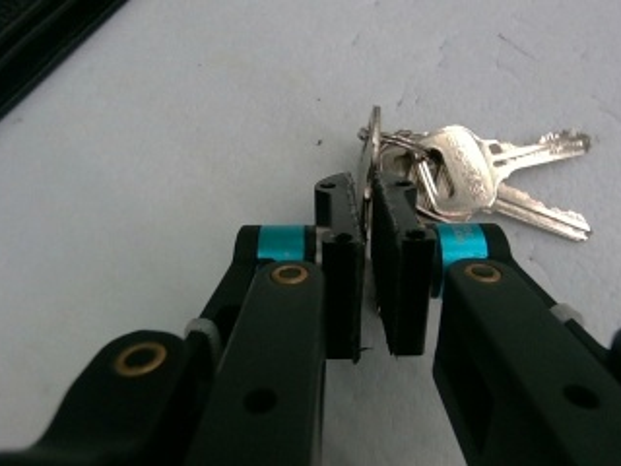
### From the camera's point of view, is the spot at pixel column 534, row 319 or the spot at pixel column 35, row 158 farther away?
The spot at pixel column 35, row 158.

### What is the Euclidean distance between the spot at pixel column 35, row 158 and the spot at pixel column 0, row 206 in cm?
1.7 centimetres.

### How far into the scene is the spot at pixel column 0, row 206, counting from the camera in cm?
12.4 centimetres.

